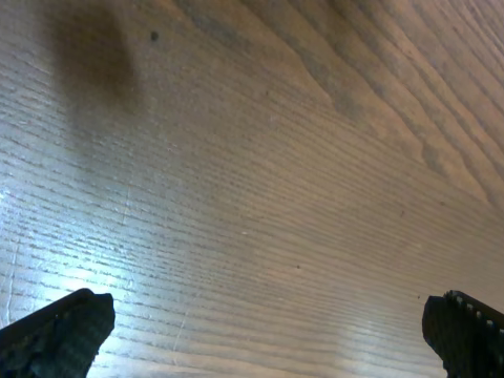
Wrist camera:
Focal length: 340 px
What planar nudge makes the fingers point straight at the pale brown board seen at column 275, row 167 (cm)? right by 0.4, up by 0.2
How far ahead along the tool axis is the pale brown board from the TCP (cm)? 10.1
